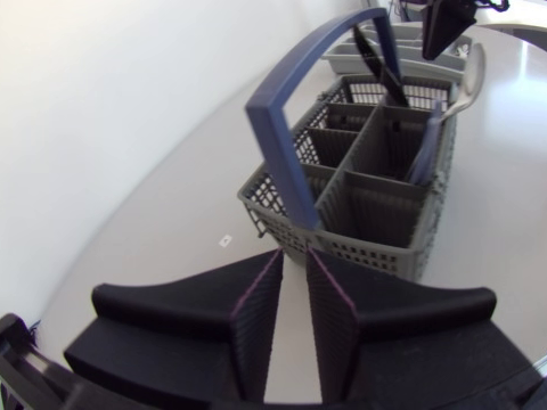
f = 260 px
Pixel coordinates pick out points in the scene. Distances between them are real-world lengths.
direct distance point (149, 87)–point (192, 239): 16.7in
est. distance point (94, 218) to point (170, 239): 12.0in
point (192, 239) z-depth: 15.4in
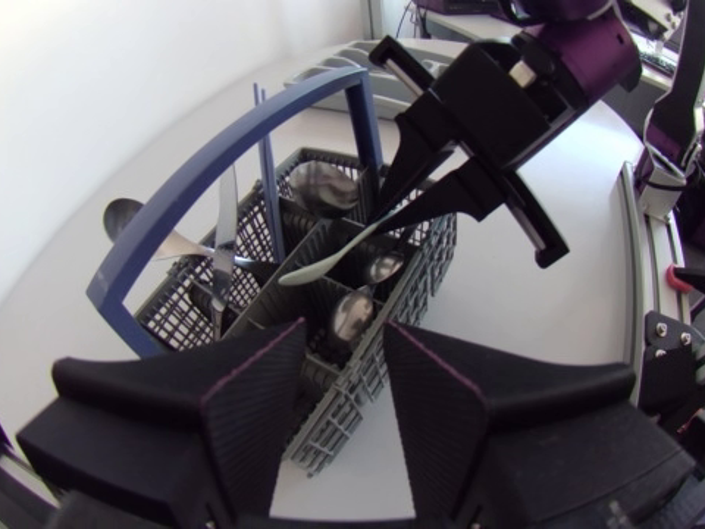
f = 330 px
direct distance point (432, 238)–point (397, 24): 56.6in
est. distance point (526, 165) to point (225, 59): 29.5in
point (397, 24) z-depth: 47.1in
